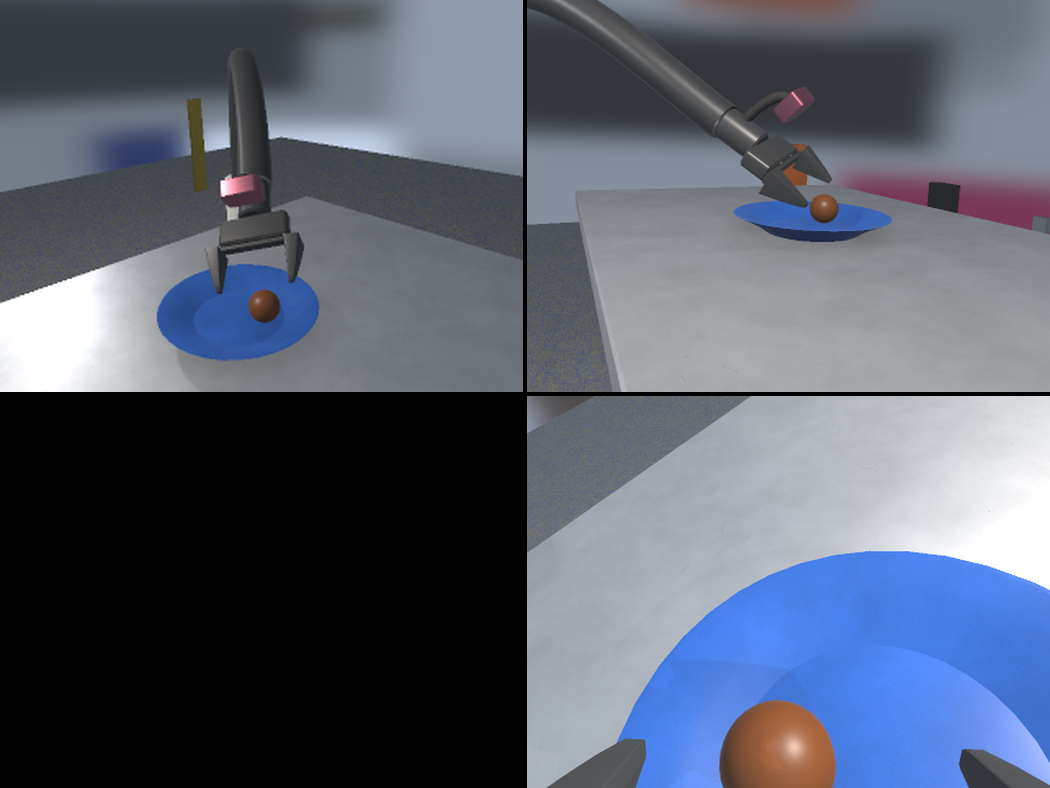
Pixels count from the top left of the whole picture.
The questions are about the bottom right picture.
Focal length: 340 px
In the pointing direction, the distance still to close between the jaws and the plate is 5.6cm.
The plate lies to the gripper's right.
